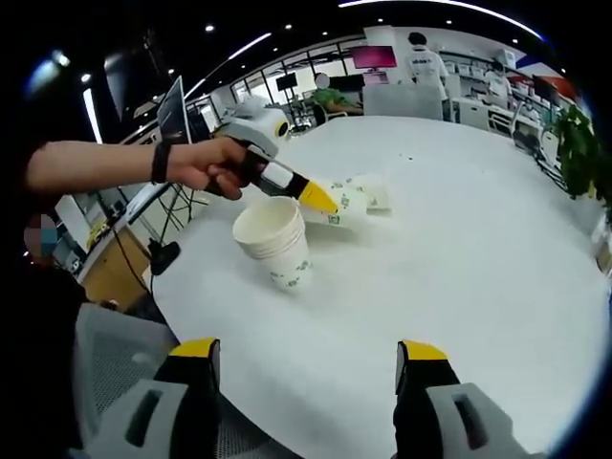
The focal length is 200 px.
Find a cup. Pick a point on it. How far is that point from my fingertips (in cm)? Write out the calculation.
Where the fingertips would meet: pixel (323, 325), depth ~ 12.8 cm
Cup: pixel (271, 220), depth ~ 23.8 cm
Ahead = object depth - fingertip depth = 23.8 - 12.8 = 11.0 cm
Right of the fingertips ~ -5.4 cm
Down from the fingertips ~ -8.3 cm
Distance = sqrt(ahead**2 + right**2 + down**2) = sqrt(11.0**2 + (-5.4)**2 + (-8.3)**2) = 14.8 cm
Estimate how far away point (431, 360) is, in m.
0.07
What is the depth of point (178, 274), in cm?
35.7
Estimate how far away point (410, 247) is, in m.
0.26
